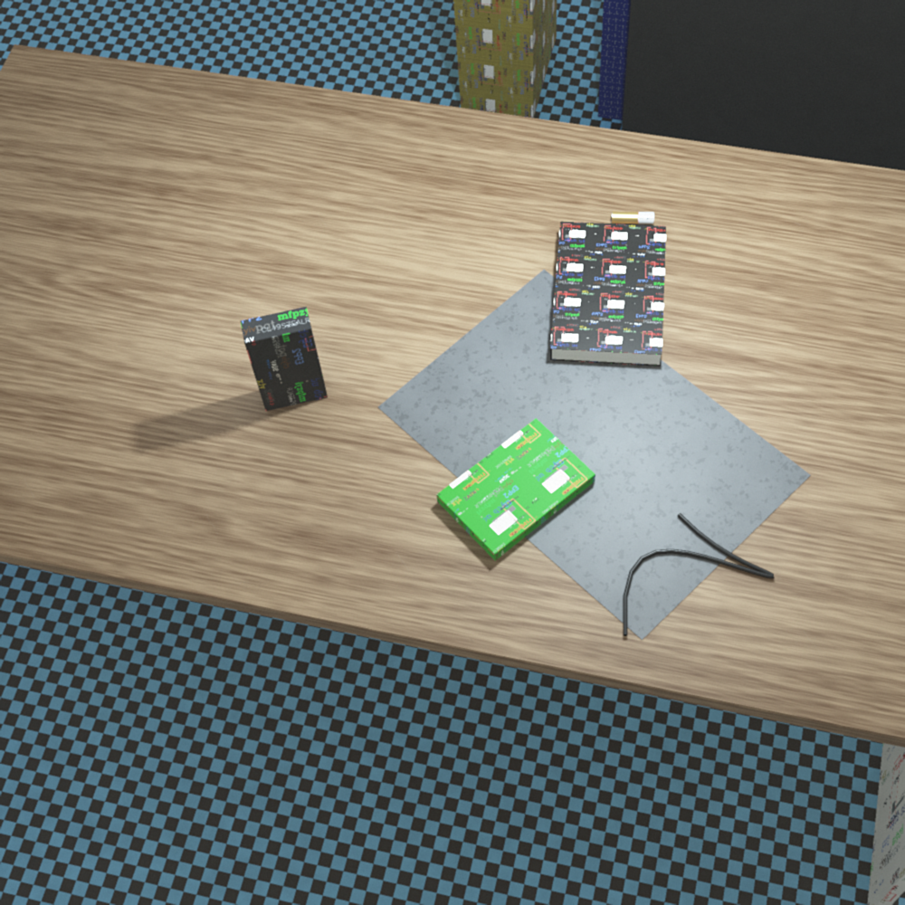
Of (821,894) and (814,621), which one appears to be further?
(821,894)

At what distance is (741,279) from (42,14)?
7.754ft

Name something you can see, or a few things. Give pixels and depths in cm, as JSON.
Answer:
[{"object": "book", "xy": [609, 293], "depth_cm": 214.1}, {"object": "box", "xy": [515, 489], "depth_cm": 199.4}]

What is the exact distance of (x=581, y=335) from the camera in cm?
210.6

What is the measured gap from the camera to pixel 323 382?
6.812 feet

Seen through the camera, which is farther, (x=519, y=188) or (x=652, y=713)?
(x=652, y=713)

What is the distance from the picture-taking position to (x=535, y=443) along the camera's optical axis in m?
2.029

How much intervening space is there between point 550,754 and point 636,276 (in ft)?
3.265

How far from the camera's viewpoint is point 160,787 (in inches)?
106.40

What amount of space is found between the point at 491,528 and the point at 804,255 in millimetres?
671

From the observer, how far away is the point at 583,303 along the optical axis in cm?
213.4

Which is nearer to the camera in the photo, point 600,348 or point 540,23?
point 600,348

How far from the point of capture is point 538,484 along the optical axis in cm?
199.6

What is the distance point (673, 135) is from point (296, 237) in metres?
1.373

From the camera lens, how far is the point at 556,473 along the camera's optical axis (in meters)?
2.003

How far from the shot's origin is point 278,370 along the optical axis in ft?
6.647

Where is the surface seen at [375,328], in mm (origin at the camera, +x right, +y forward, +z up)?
(-117, 2170, 187)

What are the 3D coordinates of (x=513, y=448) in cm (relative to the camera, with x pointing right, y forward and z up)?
(8.6, 202.7, 0.6)
